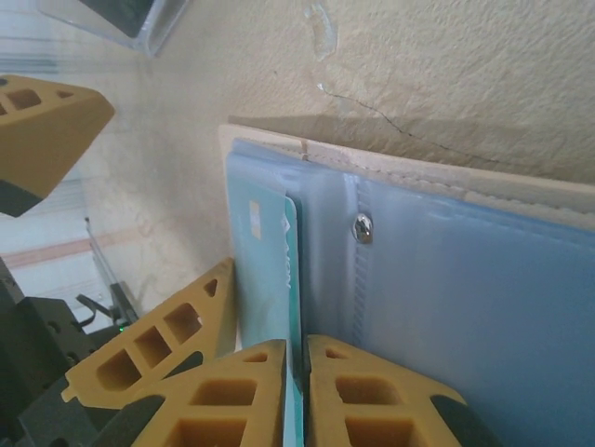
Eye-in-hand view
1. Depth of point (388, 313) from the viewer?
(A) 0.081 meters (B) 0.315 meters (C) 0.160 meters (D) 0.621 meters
A
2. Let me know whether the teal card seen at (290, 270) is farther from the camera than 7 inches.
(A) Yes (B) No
B
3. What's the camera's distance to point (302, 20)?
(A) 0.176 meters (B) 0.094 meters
B
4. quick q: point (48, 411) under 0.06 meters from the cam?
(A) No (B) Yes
A
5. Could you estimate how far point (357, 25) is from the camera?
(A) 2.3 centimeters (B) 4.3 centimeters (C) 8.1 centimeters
C
